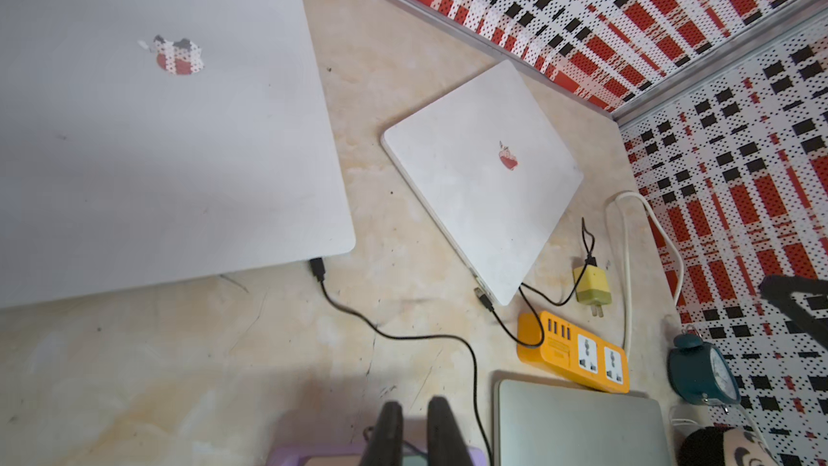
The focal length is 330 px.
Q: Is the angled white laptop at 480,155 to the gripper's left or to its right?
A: right
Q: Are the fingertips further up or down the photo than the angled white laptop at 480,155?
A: down
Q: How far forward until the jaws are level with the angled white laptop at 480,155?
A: ~13.0 in
